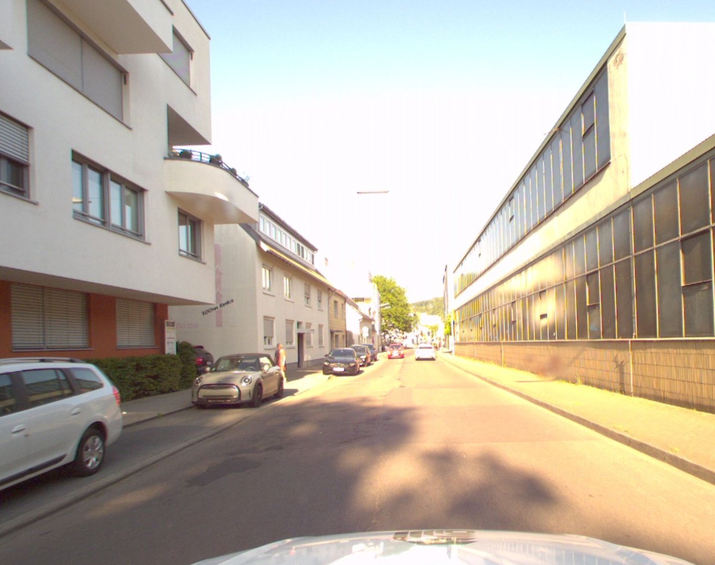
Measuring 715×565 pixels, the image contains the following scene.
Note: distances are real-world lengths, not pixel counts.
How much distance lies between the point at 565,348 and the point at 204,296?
12787 millimetres

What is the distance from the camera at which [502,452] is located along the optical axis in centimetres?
670

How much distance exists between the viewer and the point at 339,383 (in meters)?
21.4

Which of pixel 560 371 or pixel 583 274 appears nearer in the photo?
pixel 583 274

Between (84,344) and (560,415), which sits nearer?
(560,415)

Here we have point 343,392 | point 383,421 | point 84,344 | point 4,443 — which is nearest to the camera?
point 4,443

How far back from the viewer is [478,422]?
365 inches

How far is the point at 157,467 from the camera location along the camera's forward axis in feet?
24.5

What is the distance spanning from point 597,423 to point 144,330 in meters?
15.1

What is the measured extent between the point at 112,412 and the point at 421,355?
36284 mm

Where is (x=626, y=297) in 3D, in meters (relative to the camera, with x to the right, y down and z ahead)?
(6.58, 0.33, 11.44)

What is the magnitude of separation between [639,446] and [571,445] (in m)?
0.95

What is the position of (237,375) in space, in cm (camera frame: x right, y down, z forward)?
(-310, 249, 1380)

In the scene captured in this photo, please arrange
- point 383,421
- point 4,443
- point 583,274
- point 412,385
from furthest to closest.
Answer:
point 412,385 → point 583,274 → point 383,421 → point 4,443

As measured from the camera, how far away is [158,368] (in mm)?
17035

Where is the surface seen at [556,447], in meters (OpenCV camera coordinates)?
(2.95, 2.38, 6.84)

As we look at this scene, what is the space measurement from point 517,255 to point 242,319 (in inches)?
524

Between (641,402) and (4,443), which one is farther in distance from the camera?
(641,402)

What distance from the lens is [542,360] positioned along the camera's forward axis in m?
18.2

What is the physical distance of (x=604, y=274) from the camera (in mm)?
12725

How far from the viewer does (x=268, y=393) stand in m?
14.8

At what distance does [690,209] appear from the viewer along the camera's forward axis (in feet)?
28.7

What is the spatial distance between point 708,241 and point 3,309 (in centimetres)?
1462
